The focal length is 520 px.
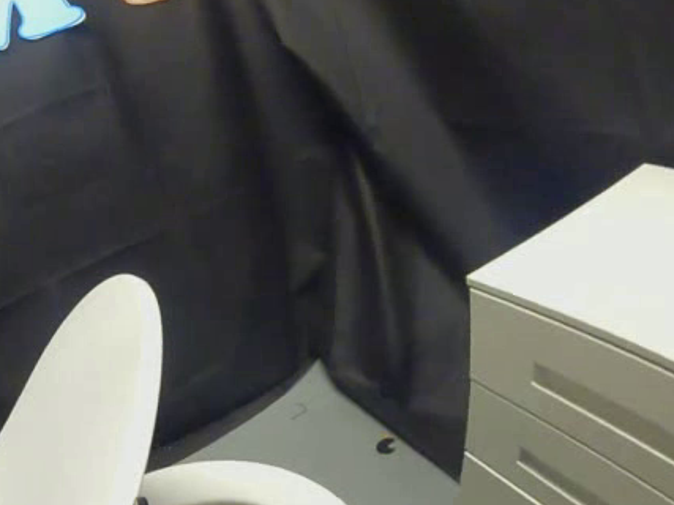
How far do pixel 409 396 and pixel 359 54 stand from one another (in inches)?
34.20

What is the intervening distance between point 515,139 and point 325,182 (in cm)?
53.6

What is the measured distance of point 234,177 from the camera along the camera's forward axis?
4.142 feet

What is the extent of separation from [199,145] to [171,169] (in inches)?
3.94

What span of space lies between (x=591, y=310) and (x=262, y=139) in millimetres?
1054

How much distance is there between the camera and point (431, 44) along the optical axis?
963 millimetres

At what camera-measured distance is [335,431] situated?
42.33 inches

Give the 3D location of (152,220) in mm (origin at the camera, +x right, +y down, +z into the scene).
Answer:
(-416, -91, 1132)

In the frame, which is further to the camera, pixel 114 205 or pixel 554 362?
pixel 114 205

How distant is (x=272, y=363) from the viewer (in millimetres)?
1373

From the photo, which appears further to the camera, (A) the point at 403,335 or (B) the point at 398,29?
(A) the point at 403,335

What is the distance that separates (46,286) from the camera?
0.980m

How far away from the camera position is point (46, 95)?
0.975m

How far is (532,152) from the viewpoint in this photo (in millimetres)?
903

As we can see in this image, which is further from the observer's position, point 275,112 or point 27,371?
point 275,112

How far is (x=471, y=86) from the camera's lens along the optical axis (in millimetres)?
940

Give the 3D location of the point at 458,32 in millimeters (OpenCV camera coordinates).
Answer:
(273, -483, 910)

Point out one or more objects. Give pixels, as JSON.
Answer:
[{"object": "grey drawer cabinet", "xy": [625, 450]}]
